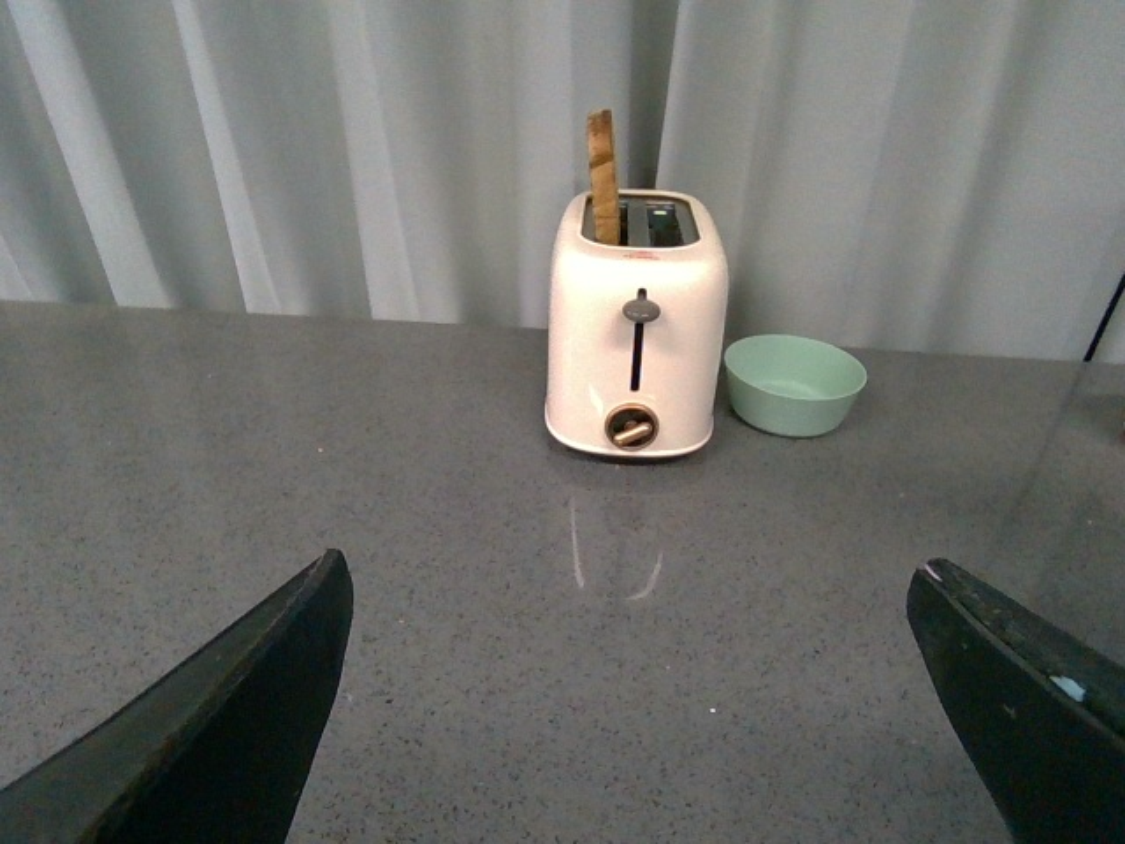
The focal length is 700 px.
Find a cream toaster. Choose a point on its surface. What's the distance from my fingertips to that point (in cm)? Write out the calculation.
Where the fingertips would meet: at (623, 580), depth ≈ 10.2 cm
Cream toaster: at (638, 306), depth ≈ 46.2 cm
Ahead = object depth − fingertip depth = 46.2 − 10.2 = 36.0 cm
Right of the fingertips ≈ 4.2 cm
Down from the fingertips ≈ -10.4 cm
Straight-line distance = √(ahead² + right² + down²) = √(36.0² + 4.2² + (-10.4)²) = 37.7 cm
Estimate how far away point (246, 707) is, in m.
0.073
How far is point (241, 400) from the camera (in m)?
0.644
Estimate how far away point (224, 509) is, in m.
0.506
